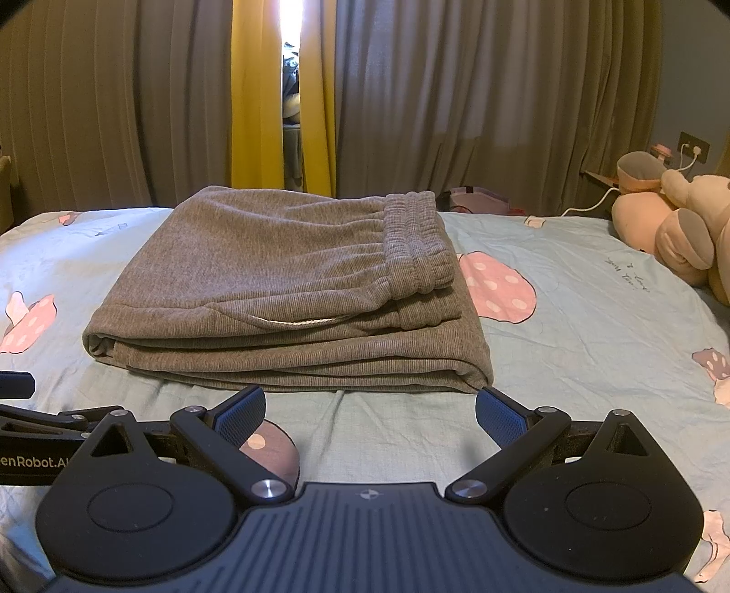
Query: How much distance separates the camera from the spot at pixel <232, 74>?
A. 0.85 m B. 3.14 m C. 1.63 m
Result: A. 0.85 m
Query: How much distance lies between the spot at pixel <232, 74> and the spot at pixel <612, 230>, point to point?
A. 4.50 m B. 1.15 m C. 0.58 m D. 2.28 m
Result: B. 1.15 m
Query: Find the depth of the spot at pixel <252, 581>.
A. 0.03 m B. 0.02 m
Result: A. 0.03 m
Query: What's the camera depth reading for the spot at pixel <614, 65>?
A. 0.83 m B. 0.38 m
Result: A. 0.83 m
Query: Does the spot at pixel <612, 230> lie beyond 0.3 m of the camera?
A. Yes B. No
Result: A. Yes
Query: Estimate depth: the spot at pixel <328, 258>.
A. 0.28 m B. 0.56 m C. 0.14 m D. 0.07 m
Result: A. 0.28 m
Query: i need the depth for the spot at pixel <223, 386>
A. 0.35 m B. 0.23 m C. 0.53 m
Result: B. 0.23 m
